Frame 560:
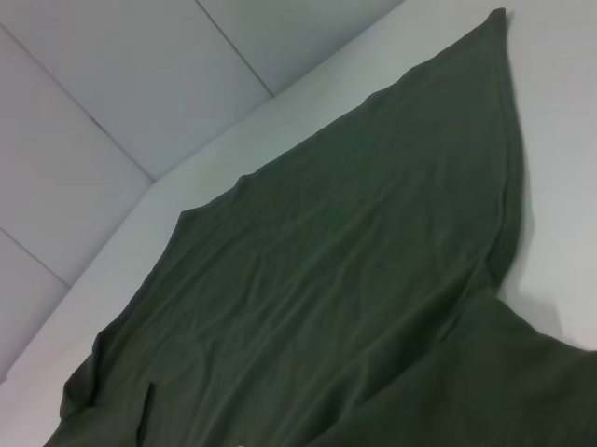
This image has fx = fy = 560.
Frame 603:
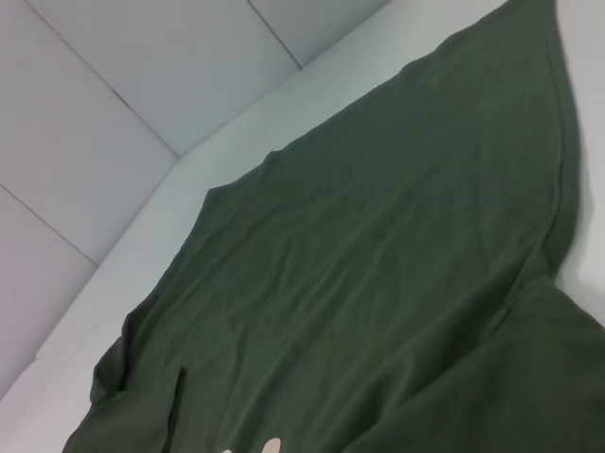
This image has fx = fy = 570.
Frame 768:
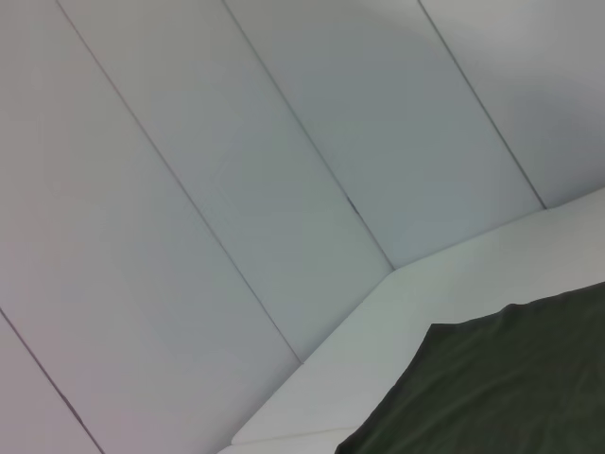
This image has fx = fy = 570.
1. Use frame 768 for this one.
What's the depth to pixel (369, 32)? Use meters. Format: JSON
{"estimate_m": 1.044}
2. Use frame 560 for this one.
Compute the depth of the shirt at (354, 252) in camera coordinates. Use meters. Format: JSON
{"estimate_m": 0.420}
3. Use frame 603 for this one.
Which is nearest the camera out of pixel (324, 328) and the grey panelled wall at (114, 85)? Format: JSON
{"estimate": "pixel (324, 328)"}
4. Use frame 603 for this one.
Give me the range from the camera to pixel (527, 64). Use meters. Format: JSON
{"estimate_m": 0.452}
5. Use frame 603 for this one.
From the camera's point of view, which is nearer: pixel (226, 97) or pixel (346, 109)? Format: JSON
{"estimate": "pixel (346, 109)"}
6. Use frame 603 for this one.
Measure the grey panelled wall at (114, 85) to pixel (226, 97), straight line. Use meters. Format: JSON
{"estimate_m": 0.242}
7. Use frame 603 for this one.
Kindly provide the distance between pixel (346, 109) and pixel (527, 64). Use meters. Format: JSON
{"estimate_m": 0.280}
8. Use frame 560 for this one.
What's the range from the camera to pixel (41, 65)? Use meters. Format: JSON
{"estimate_m": 1.167}
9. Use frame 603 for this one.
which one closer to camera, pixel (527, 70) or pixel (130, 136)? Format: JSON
{"estimate": "pixel (527, 70)"}
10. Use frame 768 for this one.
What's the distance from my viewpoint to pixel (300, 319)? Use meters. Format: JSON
{"estimate_m": 1.125}
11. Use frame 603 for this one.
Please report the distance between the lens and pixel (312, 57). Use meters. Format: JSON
{"estimate_m": 1.062}
